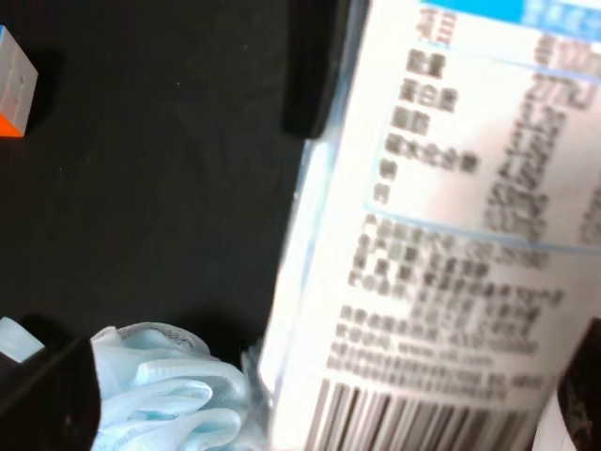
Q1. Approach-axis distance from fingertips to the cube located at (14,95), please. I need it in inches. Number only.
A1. 12.0

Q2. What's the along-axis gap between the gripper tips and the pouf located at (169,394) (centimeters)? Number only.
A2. 11.5

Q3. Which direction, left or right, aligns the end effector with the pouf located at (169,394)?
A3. left

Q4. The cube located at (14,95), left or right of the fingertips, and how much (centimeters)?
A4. left by 20.4

